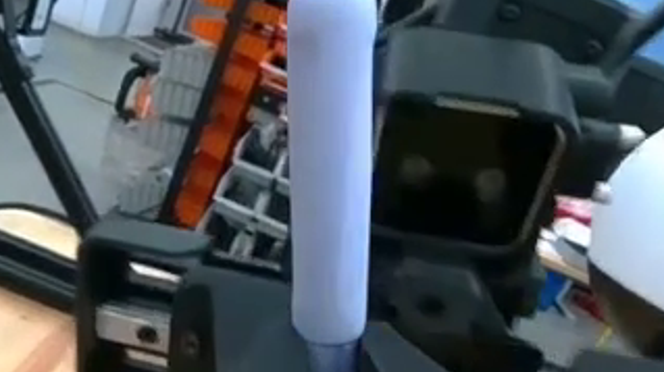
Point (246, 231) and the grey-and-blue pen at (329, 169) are 7 feet apart.
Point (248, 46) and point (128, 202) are 3 feet apart.
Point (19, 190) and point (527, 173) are 10 feet apart.
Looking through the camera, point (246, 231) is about 7 feet away.
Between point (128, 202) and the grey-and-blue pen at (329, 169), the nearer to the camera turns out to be the grey-and-blue pen at (329, 169).
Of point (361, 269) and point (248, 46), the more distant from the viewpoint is point (248, 46).
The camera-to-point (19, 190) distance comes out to 9 feet.
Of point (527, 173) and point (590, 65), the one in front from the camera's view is point (527, 173).
